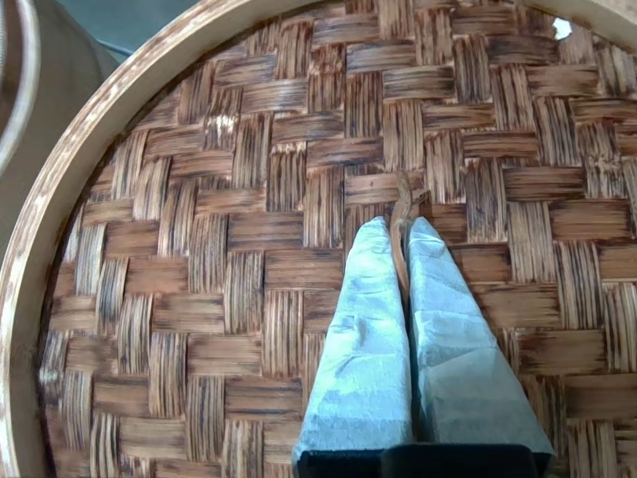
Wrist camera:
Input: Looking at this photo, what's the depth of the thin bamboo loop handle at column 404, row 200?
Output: 146 millimeters
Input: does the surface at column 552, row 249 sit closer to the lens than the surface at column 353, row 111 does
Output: yep
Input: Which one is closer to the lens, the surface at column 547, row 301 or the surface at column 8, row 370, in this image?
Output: the surface at column 547, row 301
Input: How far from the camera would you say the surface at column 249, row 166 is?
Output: 167 millimeters
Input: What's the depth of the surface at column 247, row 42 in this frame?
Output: 179 millimeters
